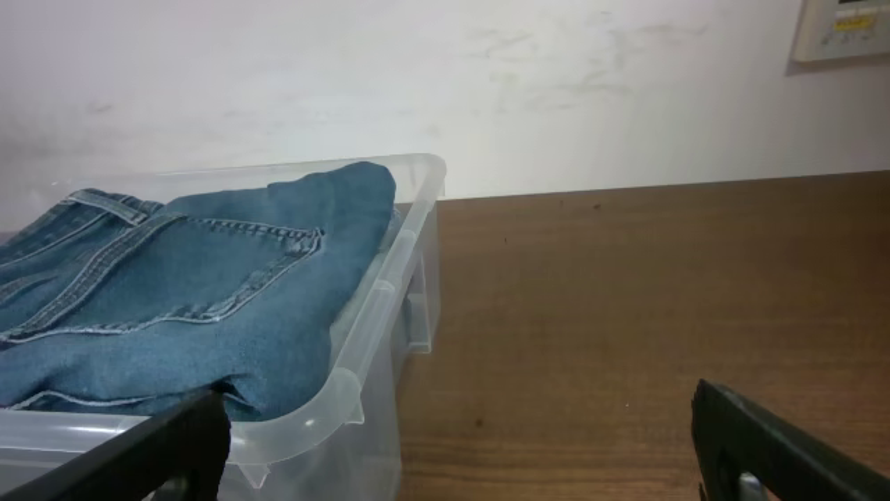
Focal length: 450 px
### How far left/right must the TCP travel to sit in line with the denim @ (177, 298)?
15.7 centimetres left

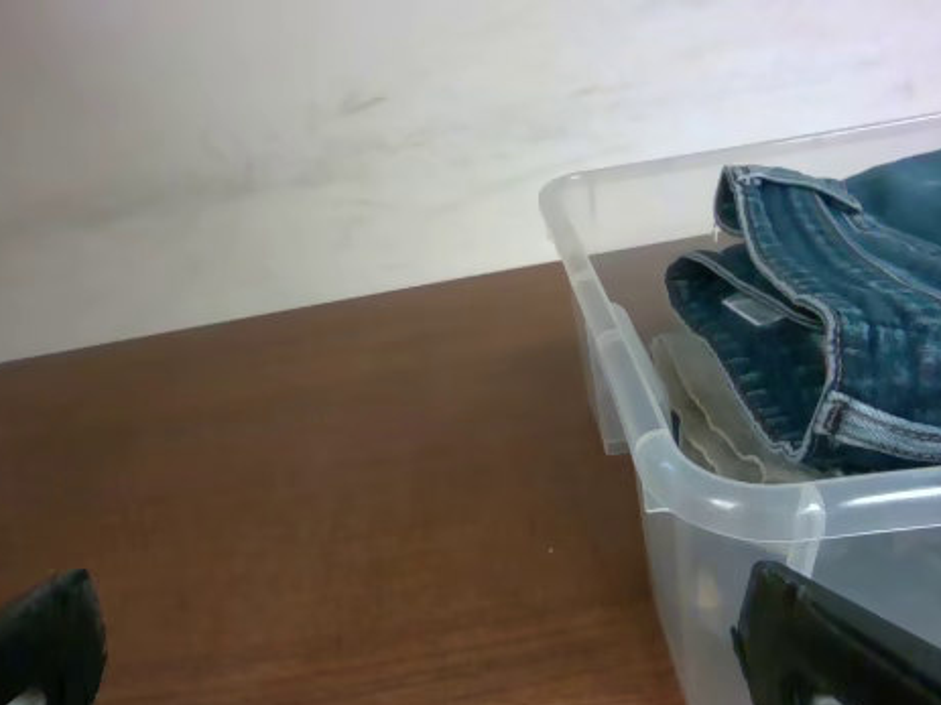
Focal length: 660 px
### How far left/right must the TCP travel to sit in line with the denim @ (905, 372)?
13.8 centimetres right

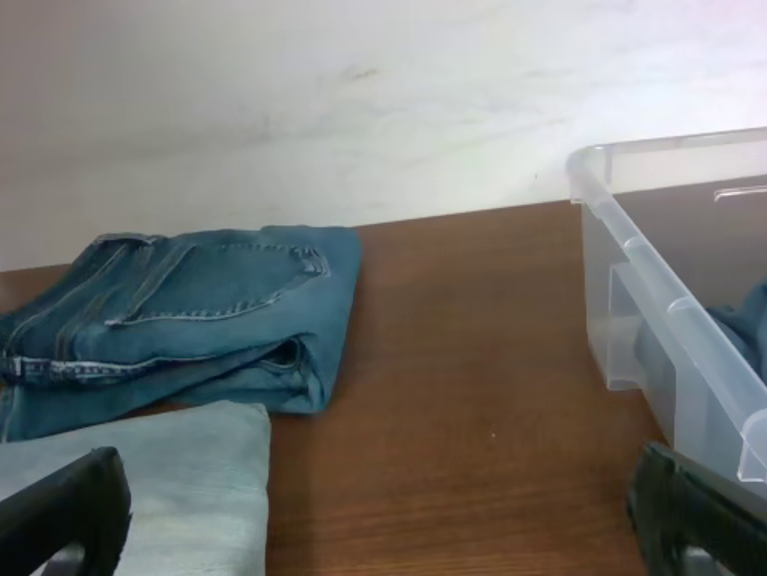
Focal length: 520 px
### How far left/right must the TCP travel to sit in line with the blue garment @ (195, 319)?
13.6 centimetres left

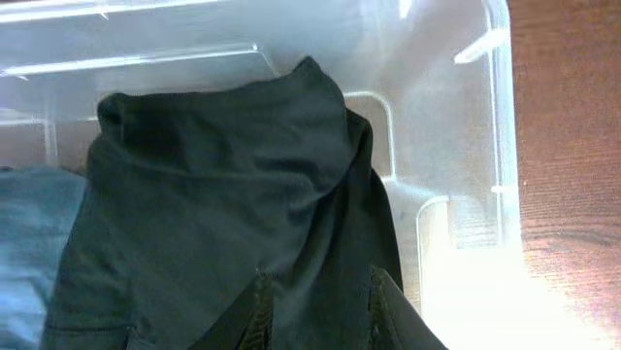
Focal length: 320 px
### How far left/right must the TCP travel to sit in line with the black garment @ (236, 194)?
4.5 centimetres left

